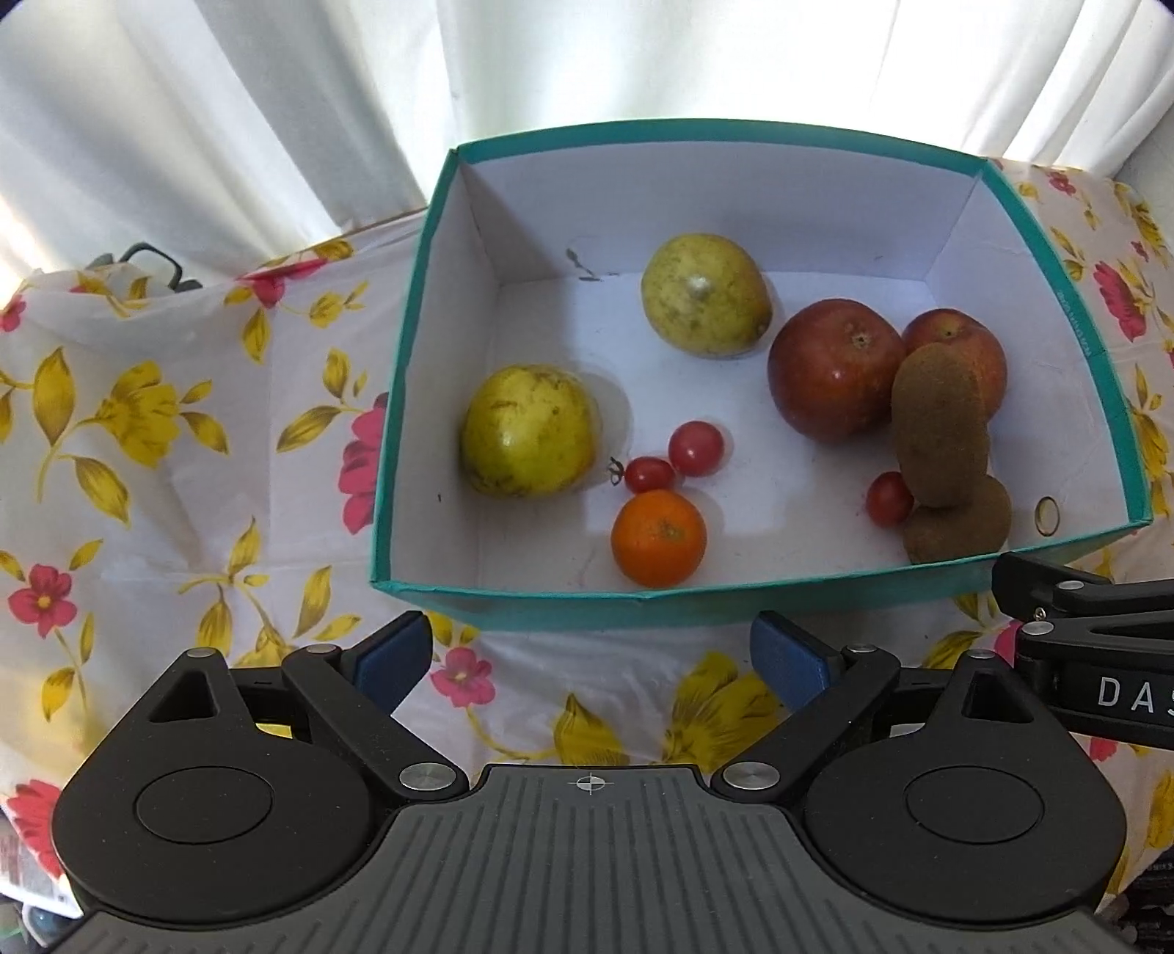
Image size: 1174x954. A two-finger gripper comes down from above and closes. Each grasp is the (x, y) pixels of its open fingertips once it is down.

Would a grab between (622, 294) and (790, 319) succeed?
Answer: Yes

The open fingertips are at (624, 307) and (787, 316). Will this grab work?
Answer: Yes

